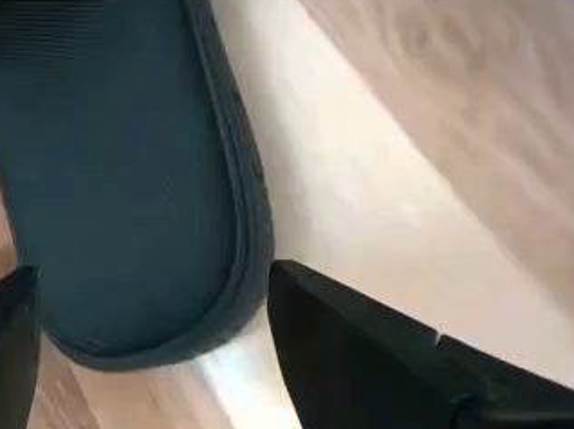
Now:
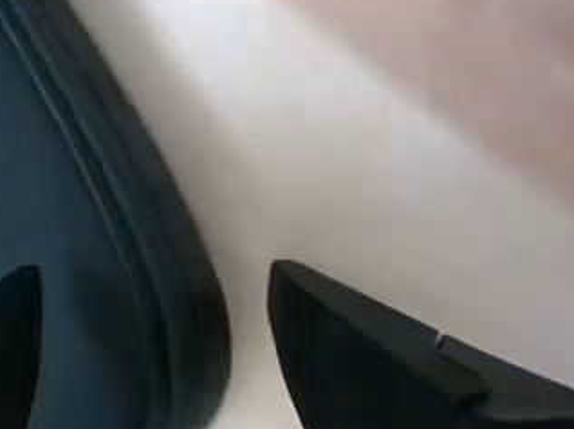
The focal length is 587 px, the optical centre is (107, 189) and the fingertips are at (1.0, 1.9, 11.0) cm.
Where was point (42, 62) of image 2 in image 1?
[211, 64]
